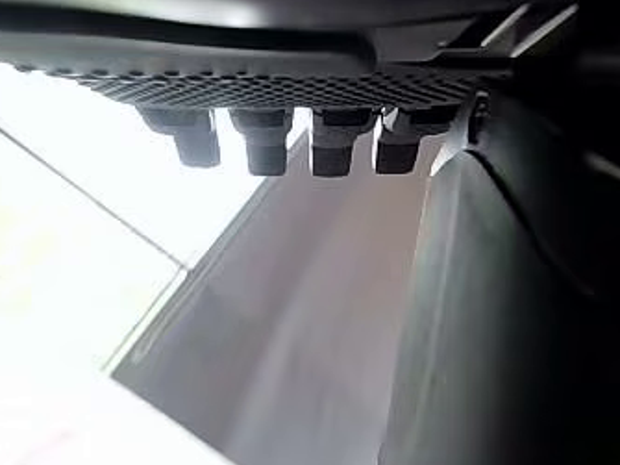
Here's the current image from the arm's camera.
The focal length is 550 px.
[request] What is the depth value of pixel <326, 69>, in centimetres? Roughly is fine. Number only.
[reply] 7
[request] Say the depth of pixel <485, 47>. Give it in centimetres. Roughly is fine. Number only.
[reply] 6
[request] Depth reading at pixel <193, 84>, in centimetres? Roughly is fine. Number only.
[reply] 8
